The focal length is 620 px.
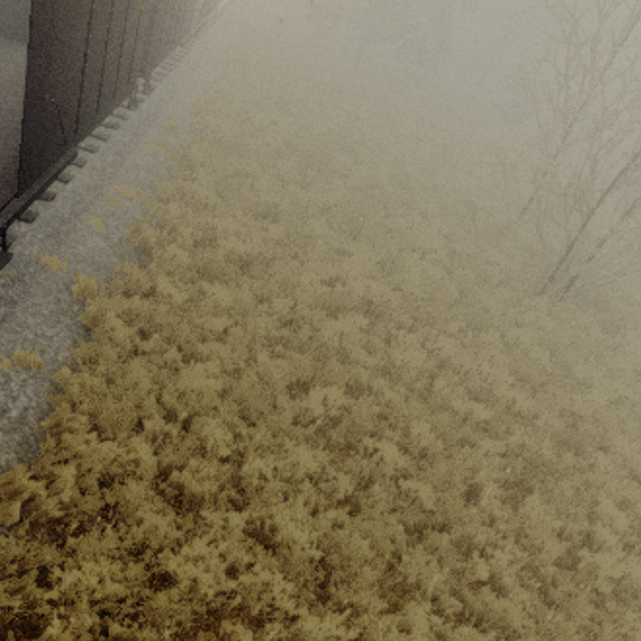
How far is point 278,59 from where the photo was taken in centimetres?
3402

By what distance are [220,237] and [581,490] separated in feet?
26.5

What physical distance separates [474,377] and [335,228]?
5.68 metres

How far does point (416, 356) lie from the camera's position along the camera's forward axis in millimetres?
11008

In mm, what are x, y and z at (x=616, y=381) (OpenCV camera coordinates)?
(5588, 1300, 13029)

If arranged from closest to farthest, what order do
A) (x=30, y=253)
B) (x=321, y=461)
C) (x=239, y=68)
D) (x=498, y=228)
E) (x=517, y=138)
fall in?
(x=321, y=461), (x=30, y=253), (x=498, y=228), (x=239, y=68), (x=517, y=138)

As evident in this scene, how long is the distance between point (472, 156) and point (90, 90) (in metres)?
21.5

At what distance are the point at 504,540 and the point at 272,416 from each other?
334 centimetres

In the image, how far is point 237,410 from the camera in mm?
8173

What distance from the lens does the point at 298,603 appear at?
19.8 ft

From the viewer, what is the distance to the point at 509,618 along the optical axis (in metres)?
6.76

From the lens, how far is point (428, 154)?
25.7m

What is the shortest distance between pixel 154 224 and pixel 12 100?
3.21 meters

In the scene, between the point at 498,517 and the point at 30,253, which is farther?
the point at 30,253

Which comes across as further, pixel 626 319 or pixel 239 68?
pixel 239 68

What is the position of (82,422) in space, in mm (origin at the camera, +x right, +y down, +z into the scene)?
(-2705, 1155, 6656)

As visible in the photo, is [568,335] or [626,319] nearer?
[568,335]

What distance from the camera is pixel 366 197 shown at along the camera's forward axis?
733 inches

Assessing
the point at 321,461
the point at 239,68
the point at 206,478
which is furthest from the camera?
the point at 239,68

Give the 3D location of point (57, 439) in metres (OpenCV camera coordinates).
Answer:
(-2.99, 1.35, 6.59)

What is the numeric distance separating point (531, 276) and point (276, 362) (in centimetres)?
986

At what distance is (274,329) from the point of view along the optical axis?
10463 mm

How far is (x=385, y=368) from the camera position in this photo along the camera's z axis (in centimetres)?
1100
